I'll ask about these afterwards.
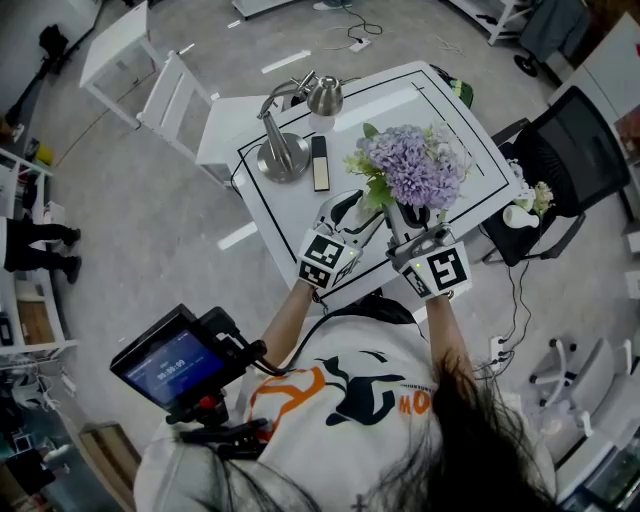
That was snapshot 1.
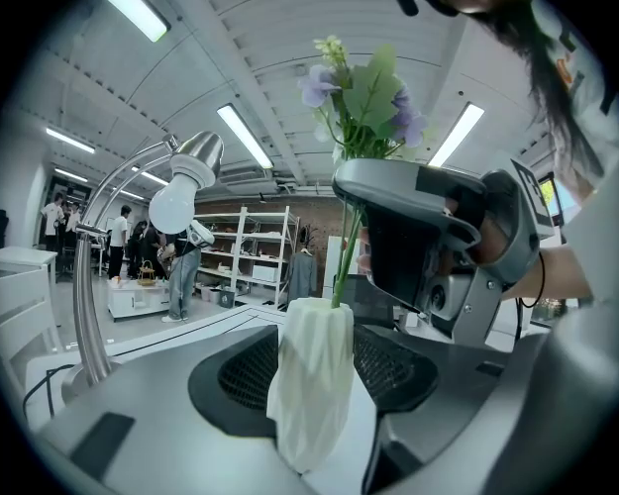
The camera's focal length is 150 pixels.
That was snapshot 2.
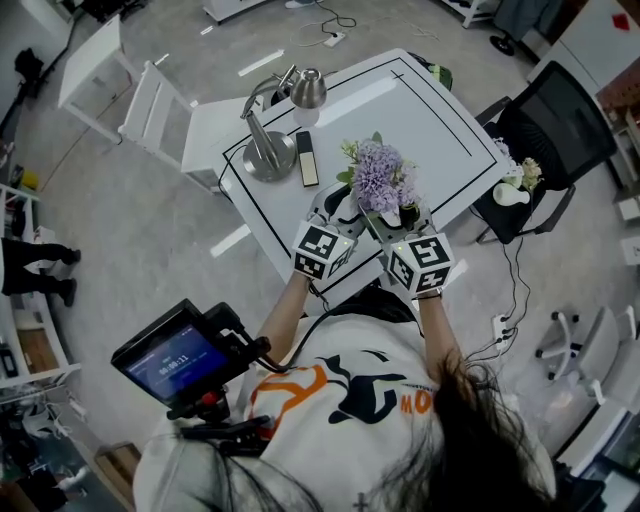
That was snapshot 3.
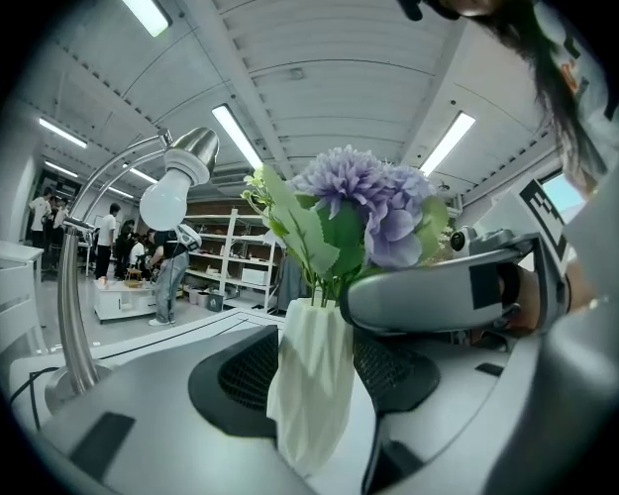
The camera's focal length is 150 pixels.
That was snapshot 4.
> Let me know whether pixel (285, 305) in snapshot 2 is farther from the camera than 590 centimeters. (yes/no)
No.
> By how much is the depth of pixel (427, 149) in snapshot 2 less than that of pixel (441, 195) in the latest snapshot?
87 centimeters.
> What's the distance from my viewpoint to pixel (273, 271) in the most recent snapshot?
275 centimeters.
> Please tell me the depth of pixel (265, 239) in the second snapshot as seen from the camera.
288 centimeters.
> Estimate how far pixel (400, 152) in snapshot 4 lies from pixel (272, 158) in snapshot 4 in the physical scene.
212 centimeters.
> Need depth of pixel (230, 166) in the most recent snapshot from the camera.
266 centimeters.
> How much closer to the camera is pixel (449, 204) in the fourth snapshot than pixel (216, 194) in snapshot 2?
116 centimeters.
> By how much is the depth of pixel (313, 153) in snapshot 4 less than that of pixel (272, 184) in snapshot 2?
72 centimeters.
